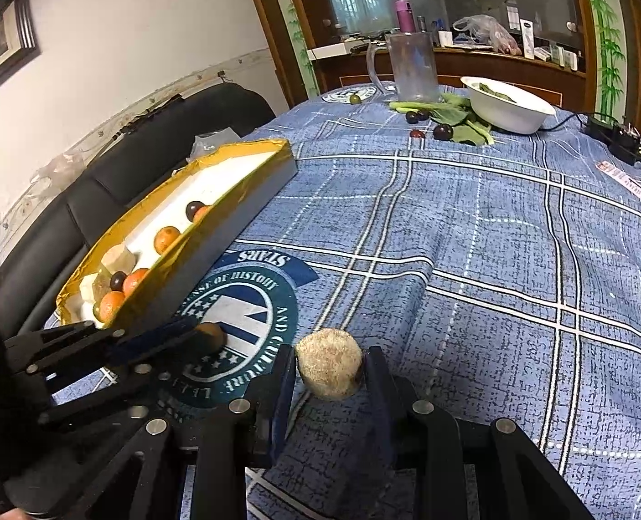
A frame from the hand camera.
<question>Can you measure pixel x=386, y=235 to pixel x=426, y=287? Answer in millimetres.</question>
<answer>Roughly 57 millimetres in a straight line.</answer>
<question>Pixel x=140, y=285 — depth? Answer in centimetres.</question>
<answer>Depth: 16.8 centimetres.</answer>
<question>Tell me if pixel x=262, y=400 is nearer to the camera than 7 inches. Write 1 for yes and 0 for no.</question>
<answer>1</answer>
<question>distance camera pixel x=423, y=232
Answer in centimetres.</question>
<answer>Somewhere near 19.7 centimetres.</answer>
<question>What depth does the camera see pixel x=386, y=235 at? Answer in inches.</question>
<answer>I'd say 8.1 inches.</answer>
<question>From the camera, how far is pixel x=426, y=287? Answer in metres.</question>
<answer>About 0.166 metres.</answer>
